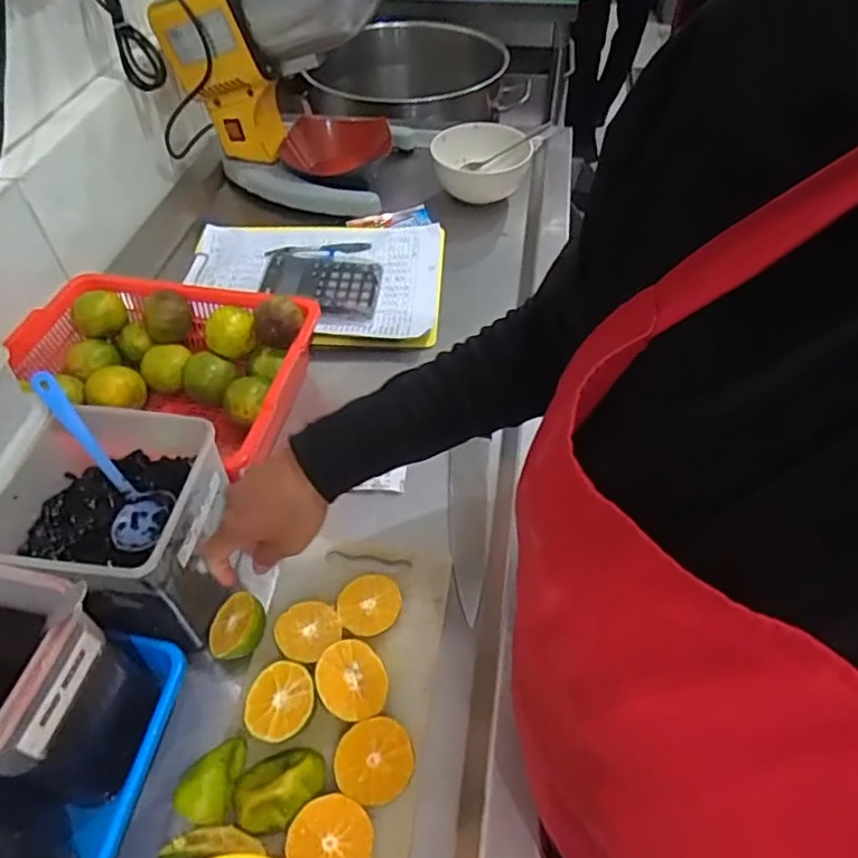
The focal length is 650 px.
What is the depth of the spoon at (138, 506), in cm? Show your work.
Opposite edges: (49, 372), (143, 552)
Real size across the view ≈ 16.0 cm
Apparent size = √((143 - 49)² + (552 - 372)²) = 203 px
Depth = focal length × real size / apparent size = 650 × 16.0 / 203 = 51.2 cm
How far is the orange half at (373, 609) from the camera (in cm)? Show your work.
Opposite edges: (335, 605), (402, 605)
Real size across the view ≈ 5.5 cm
Apparent size = 402 - 335 = 67 px
Depth = focal length × real size / apparent size = 650 × 5.5 / 67 = 53.4 cm
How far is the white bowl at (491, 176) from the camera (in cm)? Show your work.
Opposite edges: (429, 151), (534, 151)
Real size across the view ≈ 15.4 cm
Apparent size = 534 - 429 = 105 px
Depth = focal length × real size / apparent size = 650 × 15.4 / 105 = 95.3 cm
